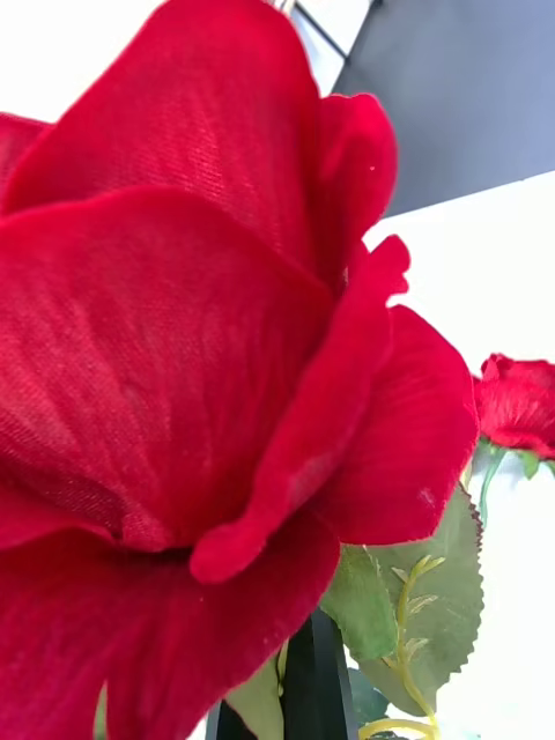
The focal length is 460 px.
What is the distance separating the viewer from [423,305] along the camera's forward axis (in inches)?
18.41

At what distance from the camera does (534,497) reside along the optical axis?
1.006 ft

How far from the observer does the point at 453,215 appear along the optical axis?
1.597ft

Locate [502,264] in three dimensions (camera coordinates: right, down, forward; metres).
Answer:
(0.209, -0.097, 0.409)

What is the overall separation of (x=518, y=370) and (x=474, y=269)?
17.7 centimetres

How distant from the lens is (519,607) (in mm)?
286

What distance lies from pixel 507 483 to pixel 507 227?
9.56 inches

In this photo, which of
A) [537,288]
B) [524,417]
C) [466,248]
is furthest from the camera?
[466,248]

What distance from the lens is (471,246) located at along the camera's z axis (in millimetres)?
448

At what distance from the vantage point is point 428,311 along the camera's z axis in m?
0.46

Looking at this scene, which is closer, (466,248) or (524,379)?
(524,379)

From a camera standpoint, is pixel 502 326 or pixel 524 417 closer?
pixel 524 417

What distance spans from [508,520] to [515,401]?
9.1 cm

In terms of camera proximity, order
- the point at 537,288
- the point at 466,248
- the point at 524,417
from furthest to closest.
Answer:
1. the point at 466,248
2. the point at 537,288
3. the point at 524,417

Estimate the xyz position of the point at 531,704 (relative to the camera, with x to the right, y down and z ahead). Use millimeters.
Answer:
(151, 194, 262)

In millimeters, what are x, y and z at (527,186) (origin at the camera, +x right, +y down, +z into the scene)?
(240, -174, 422)

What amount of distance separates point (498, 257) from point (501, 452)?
19.4cm

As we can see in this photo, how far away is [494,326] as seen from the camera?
0.39 metres

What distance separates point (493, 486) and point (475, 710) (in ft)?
0.47

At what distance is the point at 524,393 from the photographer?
11.04 inches

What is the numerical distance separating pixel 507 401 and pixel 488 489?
0.08 meters

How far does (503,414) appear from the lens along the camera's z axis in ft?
0.95
